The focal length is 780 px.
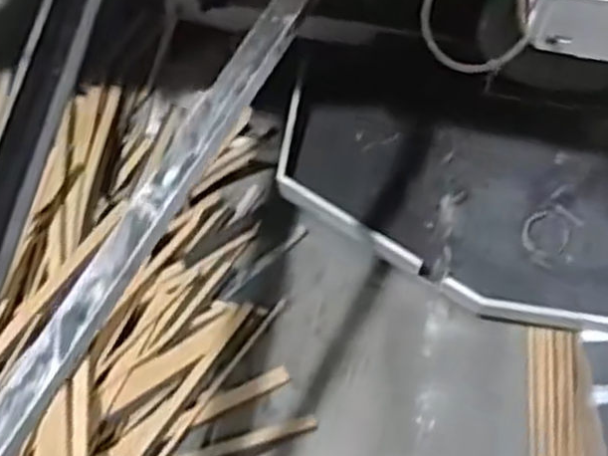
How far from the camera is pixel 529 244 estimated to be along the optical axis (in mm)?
1498

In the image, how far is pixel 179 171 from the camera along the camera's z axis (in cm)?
93.4

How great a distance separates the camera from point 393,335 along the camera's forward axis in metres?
1.514

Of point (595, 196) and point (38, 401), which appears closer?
point (38, 401)

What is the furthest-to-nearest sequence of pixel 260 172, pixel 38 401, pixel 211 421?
pixel 260 172, pixel 211 421, pixel 38 401

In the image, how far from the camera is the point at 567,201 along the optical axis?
152.0cm

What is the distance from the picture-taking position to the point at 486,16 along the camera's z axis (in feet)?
4.714

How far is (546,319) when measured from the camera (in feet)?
4.808

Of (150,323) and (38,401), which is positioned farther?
(150,323)

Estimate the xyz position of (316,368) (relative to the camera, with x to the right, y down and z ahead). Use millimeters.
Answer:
(28, 270, 1510)

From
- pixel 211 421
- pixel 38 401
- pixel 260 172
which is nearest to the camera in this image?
pixel 38 401

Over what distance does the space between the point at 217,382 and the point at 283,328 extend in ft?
0.532

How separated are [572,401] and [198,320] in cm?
72.0

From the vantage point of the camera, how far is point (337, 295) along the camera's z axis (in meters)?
1.552

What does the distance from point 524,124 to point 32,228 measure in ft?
3.222

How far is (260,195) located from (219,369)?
0.368 metres

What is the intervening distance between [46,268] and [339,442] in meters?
0.635

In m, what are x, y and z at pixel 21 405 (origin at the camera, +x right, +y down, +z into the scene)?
(-0.294, 0.185, 0.834)

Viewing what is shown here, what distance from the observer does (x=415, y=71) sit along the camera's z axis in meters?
1.500

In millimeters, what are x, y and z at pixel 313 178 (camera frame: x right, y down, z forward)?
(23, -98, 1526)

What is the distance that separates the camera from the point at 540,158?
1546 millimetres

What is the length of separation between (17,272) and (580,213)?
3.514 ft
